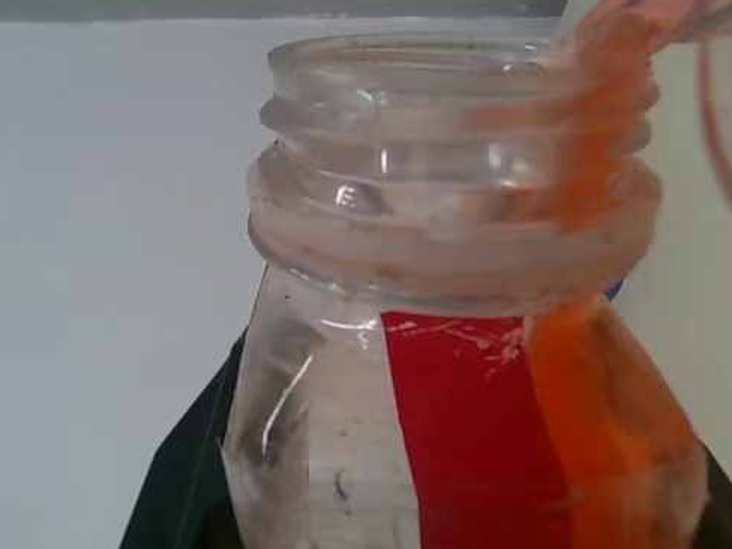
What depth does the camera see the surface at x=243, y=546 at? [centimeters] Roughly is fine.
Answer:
7
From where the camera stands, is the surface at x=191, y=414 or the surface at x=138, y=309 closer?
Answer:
surface at x=191, y=414
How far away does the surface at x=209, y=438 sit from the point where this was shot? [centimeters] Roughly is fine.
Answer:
7
